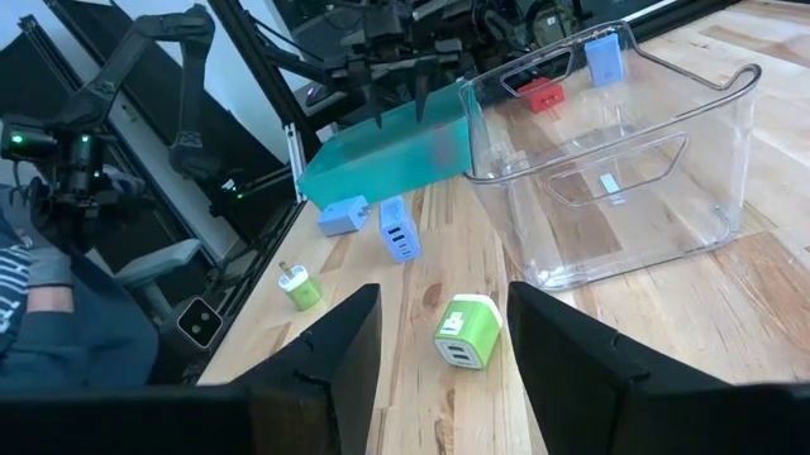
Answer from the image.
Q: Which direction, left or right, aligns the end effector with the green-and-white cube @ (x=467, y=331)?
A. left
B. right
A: B
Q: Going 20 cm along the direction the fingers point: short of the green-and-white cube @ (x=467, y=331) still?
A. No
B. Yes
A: A
